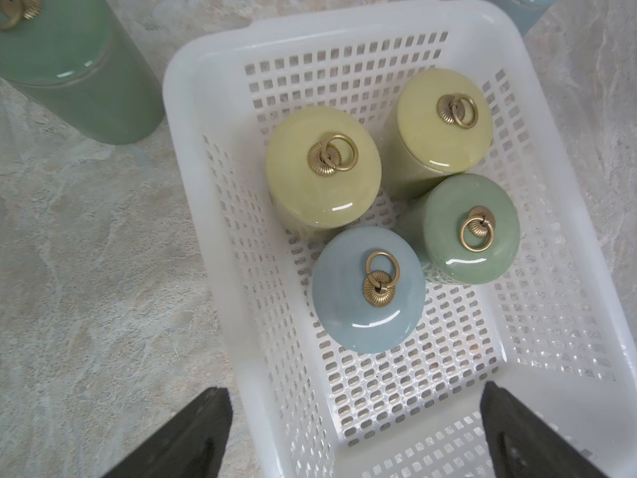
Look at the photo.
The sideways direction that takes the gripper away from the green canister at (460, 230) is left.
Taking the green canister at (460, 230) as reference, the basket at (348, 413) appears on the left side in the photo.
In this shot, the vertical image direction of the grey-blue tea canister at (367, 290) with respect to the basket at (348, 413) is up.
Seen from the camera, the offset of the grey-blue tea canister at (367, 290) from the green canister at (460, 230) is 6.7 centimetres left, 3.6 centimetres down and 2.2 centimetres back.
